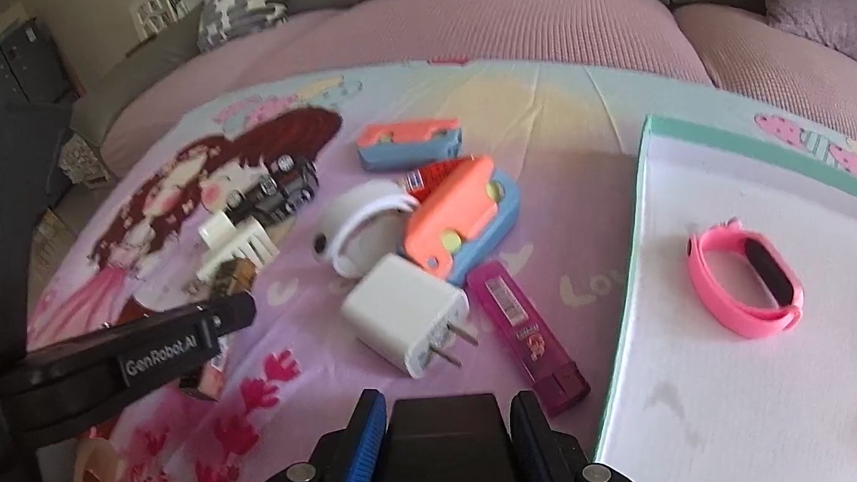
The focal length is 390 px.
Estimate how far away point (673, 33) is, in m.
0.384
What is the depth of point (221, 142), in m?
0.345
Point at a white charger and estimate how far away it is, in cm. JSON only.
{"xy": [399, 310], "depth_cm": 16.5}
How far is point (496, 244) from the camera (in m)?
0.202
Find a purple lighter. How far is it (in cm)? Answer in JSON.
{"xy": [557, 381], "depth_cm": 14.7}
